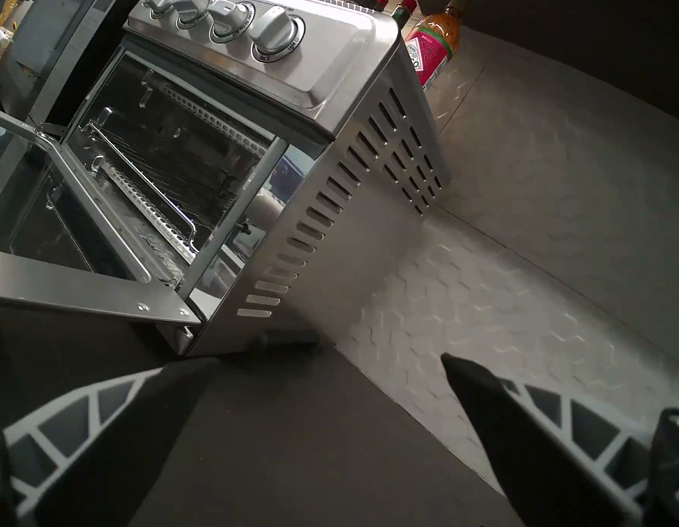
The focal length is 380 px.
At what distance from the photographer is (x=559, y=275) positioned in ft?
1.726

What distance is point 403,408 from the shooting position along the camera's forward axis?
591mm

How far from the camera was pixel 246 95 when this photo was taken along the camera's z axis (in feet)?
1.070

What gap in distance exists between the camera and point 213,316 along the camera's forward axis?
300mm

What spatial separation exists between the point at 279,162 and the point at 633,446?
28.9cm

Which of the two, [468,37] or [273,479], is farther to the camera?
[468,37]

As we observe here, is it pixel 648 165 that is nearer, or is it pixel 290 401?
pixel 290 401

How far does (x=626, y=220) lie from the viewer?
0.495 meters

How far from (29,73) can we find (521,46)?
2.847ft

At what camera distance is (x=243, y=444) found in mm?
296

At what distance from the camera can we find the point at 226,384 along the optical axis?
1.164ft

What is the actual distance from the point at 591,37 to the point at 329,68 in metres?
0.450

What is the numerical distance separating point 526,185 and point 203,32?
0.492 m

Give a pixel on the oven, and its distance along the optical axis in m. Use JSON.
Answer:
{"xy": [337, 48], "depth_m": 0.278}

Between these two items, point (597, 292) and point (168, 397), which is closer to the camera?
point (168, 397)

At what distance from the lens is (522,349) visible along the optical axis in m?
0.532

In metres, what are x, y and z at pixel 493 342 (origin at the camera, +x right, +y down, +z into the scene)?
(0.233, 0.119, 0.552)

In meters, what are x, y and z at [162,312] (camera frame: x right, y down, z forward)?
(-0.130, 0.036, 0.263)
